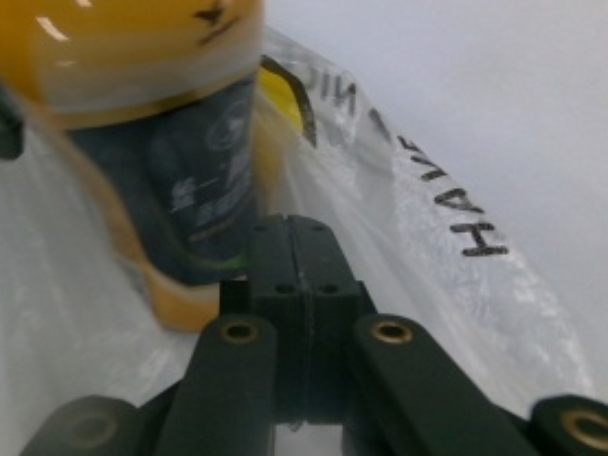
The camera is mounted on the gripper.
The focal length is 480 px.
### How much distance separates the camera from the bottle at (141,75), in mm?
80 mm

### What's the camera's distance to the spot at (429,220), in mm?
201 mm

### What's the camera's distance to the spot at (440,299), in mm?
188 mm

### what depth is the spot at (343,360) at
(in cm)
8.1 cm

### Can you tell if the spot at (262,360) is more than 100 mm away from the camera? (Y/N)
N

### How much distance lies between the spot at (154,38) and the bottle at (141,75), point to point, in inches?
0.3 in

